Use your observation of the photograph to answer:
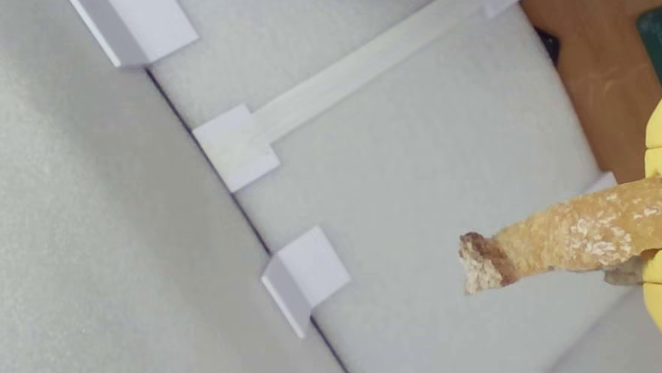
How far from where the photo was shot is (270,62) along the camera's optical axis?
0.594 m

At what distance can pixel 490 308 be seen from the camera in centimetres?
67.1

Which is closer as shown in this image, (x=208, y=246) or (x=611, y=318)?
(x=208, y=246)

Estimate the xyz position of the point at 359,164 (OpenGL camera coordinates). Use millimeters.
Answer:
(31, 25, -617)

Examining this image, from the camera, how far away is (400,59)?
64.2cm

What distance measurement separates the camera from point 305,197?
1.946ft

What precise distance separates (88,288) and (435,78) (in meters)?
0.444

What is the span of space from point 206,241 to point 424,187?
272 mm

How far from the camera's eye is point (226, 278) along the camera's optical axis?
0.496m

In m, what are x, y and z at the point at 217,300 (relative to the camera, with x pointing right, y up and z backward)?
(-0.098, -0.098, -0.475)

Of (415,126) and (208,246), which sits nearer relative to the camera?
(208,246)

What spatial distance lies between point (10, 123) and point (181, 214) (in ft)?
0.473

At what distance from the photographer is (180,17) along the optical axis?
1.846 ft

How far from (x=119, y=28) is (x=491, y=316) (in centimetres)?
51.7

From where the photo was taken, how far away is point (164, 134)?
0.515 m

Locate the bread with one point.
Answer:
[600,237]

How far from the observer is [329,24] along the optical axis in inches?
24.39
